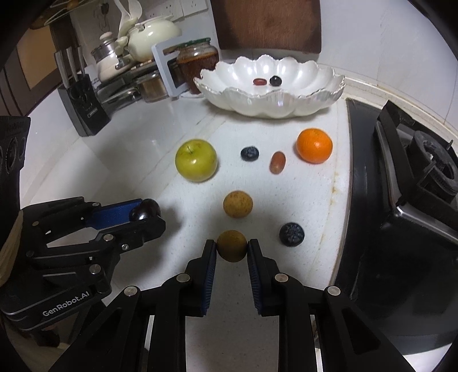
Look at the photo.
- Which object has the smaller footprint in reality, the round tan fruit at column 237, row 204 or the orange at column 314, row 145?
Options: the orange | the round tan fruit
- the round tan fruit
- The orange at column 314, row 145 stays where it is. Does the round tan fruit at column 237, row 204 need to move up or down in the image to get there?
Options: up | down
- up
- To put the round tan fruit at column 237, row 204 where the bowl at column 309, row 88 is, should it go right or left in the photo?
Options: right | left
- right
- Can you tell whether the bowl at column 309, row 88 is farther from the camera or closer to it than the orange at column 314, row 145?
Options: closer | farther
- farther
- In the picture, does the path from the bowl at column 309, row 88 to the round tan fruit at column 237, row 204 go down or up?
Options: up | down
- down
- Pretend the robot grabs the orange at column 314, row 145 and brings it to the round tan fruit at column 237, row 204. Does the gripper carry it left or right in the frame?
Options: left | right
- left
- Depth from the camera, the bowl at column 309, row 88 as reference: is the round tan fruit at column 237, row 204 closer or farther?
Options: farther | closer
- closer
